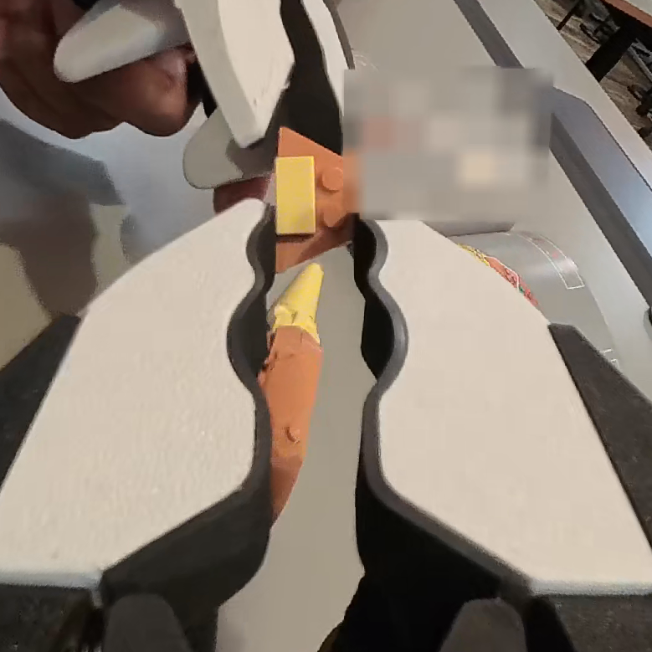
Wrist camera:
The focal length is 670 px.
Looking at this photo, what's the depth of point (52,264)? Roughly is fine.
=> Approximately 9 in.
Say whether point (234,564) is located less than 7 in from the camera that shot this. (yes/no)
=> Yes.
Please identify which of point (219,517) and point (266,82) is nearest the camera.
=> Pretty sure it's point (219,517).
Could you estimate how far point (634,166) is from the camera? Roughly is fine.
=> It's 24 in away.
